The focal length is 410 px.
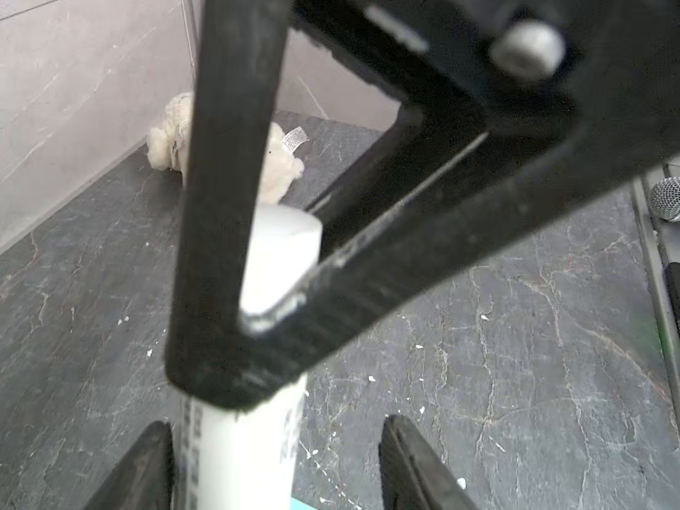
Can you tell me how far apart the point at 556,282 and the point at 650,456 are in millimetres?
166

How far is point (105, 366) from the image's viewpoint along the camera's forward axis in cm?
38.3

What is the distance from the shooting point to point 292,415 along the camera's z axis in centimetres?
7.9

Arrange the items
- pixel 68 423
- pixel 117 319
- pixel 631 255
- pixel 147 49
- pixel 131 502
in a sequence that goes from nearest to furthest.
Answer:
pixel 131 502 → pixel 68 423 → pixel 117 319 → pixel 631 255 → pixel 147 49

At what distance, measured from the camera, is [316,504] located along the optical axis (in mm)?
329

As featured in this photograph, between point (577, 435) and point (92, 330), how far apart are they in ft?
1.48

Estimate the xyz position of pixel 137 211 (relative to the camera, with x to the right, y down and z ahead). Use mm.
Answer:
(-281, -56, 533)

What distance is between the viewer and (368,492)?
0.34 meters

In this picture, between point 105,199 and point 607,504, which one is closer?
point 607,504

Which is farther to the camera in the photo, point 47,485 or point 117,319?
point 117,319

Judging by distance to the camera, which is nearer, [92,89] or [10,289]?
[10,289]

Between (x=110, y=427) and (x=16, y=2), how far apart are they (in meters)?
0.47

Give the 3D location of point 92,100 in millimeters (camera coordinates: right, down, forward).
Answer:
(-377, -220, 563)

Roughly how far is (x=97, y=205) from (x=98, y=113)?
152 mm

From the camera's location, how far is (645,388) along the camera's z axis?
1.372 feet

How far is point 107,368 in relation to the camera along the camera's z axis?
38.2cm

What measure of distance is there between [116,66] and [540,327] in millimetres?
662

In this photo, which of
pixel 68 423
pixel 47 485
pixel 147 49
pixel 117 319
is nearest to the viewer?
pixel 47 485

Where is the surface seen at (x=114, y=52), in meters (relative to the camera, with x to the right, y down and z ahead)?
(-0.354, -0.297, 0.579)

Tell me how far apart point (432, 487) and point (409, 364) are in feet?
1.14

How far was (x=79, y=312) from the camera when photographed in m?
0.42

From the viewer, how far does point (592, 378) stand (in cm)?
42.1

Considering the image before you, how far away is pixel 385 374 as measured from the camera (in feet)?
1.33
